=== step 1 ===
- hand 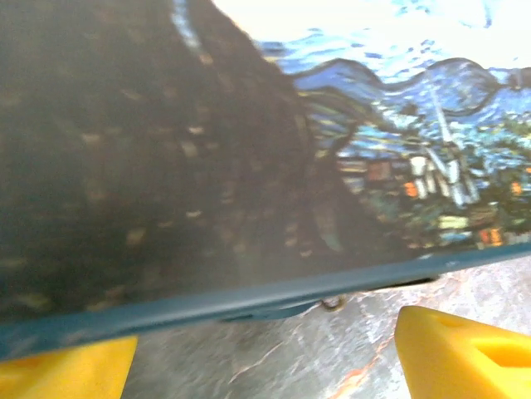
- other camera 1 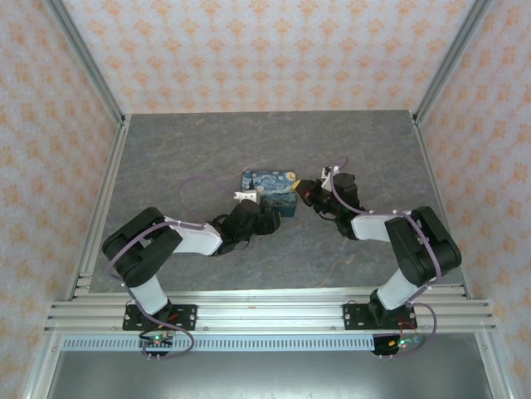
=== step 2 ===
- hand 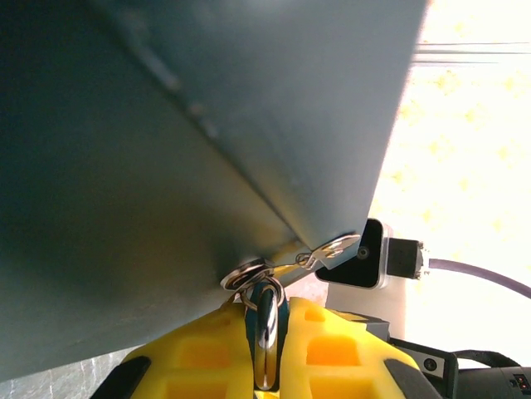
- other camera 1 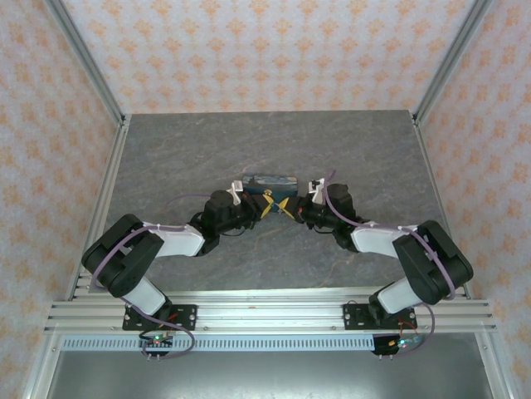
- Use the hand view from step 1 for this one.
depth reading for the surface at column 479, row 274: 178 mm
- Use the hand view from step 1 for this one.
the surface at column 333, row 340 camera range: 127 mm
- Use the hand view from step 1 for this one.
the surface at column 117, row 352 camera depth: 83 mm
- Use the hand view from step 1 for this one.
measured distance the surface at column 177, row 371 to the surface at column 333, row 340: 61 mm
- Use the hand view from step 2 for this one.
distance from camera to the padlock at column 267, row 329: 72 mm
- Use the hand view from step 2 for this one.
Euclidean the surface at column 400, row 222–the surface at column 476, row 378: 490 mm
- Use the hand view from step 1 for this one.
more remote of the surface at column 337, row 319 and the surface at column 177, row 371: the surface at column 337, row 319
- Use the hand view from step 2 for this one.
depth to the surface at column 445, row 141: 664 mm
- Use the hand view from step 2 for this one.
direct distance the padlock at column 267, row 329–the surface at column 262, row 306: 5 mm
